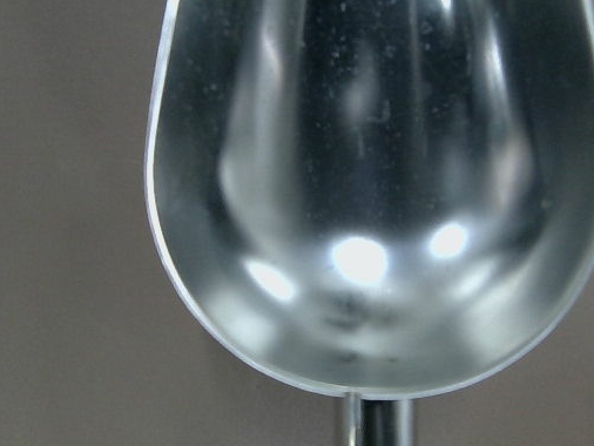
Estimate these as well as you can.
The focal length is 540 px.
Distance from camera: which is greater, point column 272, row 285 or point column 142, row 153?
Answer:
point column 142, row 153
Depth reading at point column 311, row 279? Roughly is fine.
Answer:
~0.14 meters
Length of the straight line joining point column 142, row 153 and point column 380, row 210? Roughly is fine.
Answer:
~0.09 meters
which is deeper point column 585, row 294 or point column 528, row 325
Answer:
point column 585, row 294
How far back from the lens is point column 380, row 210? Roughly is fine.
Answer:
~0.14 meters
